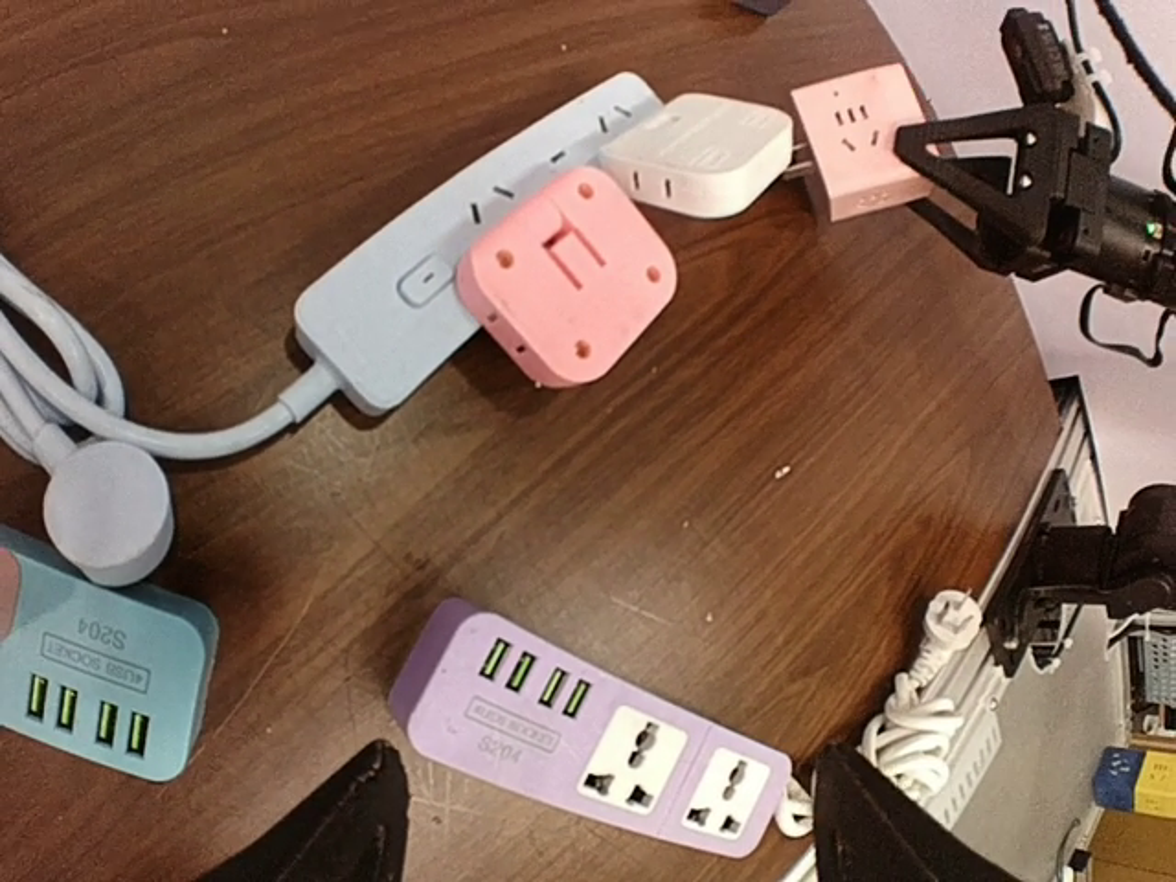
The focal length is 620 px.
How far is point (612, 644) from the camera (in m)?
0.228
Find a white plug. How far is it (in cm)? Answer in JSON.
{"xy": [704, 157], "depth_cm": 18.6}
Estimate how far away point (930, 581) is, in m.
0.337
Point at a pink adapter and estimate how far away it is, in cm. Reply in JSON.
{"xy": [565, 283], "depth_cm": 18.2}
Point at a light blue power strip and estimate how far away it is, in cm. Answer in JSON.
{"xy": [103, 669], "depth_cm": 11.9}
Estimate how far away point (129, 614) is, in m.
0.125
